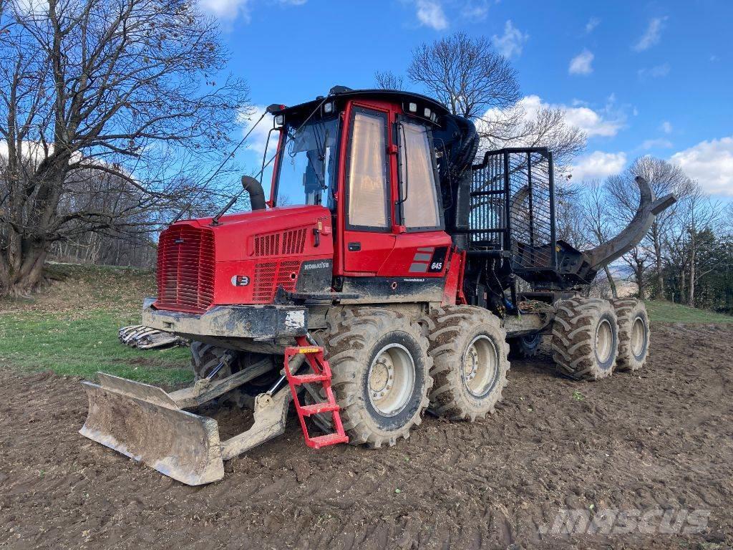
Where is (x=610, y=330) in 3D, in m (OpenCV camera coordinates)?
(3.86, 0.88, 8.48)

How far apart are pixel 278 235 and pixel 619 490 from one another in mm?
3440

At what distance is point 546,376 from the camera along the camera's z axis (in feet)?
27.3

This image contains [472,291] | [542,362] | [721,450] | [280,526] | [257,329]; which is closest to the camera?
[280,526]

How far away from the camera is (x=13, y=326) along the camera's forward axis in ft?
43.0

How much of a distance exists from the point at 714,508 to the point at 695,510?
16 cm

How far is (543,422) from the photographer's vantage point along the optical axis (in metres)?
5.89

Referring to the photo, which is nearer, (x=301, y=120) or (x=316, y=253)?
(x=316, y=253)

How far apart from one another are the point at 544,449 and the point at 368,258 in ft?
8.04

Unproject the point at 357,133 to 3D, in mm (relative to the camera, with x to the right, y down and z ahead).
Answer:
(-88, -1390, 5258)

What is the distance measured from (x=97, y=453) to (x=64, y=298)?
17051mm

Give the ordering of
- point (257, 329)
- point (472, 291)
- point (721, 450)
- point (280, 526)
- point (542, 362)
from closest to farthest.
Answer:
point (280, 526)
point (257, 329)
point (721, 450)
point (472, 291)
point (542, 362)

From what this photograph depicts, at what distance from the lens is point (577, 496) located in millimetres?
4027

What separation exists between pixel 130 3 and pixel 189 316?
18.2m

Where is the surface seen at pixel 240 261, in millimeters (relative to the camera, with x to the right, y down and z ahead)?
(-1065, -112, 4535)

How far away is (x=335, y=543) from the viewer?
3.37 meters

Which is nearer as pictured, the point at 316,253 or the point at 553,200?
the point at 316,253

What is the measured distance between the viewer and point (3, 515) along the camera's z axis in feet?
12.3

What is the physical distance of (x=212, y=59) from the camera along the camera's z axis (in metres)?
19.1

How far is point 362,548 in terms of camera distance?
3312 mm

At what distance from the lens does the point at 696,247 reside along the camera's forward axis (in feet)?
123

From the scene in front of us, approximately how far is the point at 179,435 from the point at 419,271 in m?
2.92
